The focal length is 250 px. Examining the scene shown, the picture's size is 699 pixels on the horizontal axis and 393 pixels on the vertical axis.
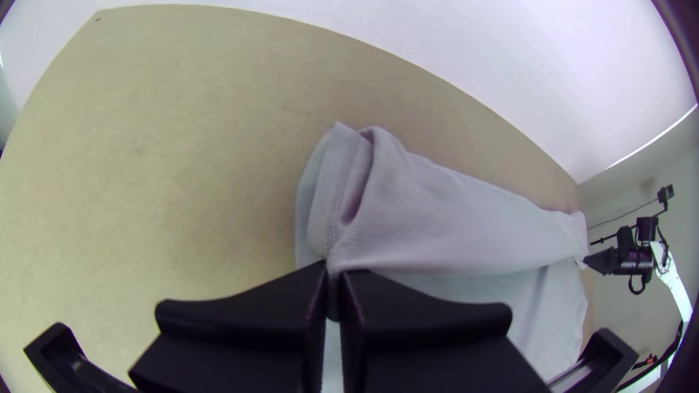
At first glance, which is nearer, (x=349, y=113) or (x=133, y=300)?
(x=133, y=300)

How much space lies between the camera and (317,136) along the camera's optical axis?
0.179 m

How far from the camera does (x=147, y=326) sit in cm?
9.8

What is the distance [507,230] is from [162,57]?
385 mm

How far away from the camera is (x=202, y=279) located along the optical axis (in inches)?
4.75

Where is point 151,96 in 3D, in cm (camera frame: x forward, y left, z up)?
(13.7, 13.4, 7.6)

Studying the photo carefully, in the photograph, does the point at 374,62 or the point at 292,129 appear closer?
the point at 292,129

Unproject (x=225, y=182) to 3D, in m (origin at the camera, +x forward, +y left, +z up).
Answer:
(0.144, 0.066, 0.011)

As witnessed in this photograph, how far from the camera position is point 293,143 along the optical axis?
170 mm

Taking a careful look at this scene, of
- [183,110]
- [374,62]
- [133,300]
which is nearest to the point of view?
[133,300]

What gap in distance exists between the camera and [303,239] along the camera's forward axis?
5.87 inches

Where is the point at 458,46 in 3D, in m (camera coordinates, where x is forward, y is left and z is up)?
(0.254, -0.163, 0.200)

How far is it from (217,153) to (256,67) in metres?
0.087

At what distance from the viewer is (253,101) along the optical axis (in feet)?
0.554

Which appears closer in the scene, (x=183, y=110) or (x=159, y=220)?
(x=159, y=220)

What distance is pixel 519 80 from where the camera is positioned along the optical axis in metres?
0.285

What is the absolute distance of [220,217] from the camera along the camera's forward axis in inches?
5.36

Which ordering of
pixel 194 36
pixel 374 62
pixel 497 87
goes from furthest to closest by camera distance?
1. pixel 497 87
2. pixel 374 62
3. pixel 194 36

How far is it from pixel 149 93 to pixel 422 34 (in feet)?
0.964

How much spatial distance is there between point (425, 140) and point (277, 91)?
0.469 ft

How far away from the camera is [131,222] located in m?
0.112

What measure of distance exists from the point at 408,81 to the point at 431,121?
5.6 centimetres

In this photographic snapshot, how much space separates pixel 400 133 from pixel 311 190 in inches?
4.15
